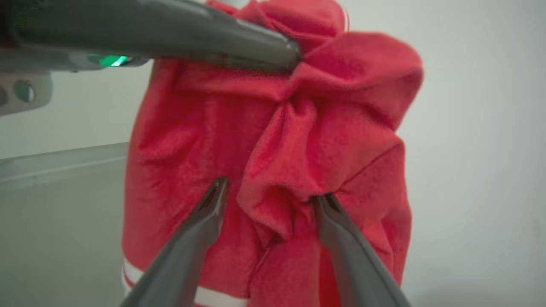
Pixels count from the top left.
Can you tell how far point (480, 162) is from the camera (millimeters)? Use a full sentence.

The estimated depth of point (480, 162) from the camera is 408 mm.

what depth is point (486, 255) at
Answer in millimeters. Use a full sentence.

Looking through the camera, point (486, 255) is about 427 mm away.

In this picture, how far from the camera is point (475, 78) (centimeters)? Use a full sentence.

Point (475, 78) sits 38.6 cm from the camera.

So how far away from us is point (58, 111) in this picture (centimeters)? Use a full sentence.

Measured from the camera, point (58, 111) is 58.7 cm away.

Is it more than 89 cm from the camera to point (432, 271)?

No

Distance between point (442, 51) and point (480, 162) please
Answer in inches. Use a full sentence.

The distance separating point (442, 51) and point (480, 162) is roughly 9.6 in.

